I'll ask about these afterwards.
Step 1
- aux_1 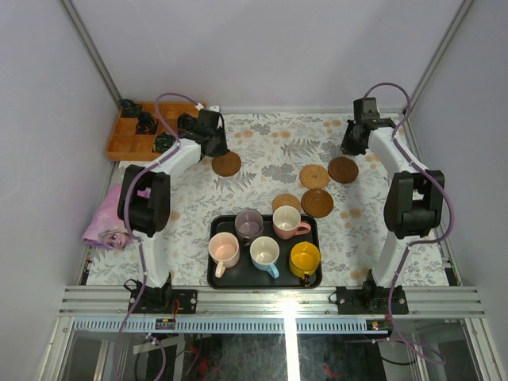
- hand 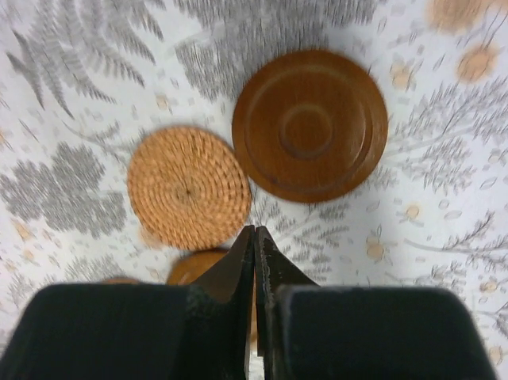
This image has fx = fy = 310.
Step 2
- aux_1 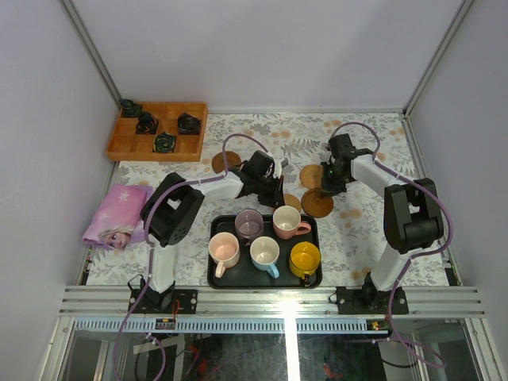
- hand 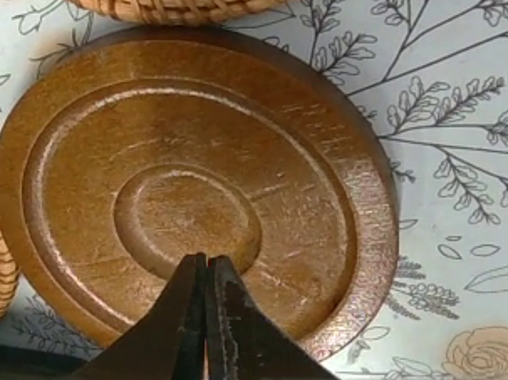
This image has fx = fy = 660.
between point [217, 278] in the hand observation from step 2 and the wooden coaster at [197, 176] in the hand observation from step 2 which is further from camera wooden coaster at [197, 176] in the hand observation from step 2
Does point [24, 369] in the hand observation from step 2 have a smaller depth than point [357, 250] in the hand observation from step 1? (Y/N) Y.
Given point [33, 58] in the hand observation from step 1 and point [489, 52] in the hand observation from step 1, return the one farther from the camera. point [33, 58] in the hand observation from step 1
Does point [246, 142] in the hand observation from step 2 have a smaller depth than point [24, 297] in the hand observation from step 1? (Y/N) Y.
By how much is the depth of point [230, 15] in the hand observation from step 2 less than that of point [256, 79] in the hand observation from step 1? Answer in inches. 2.8
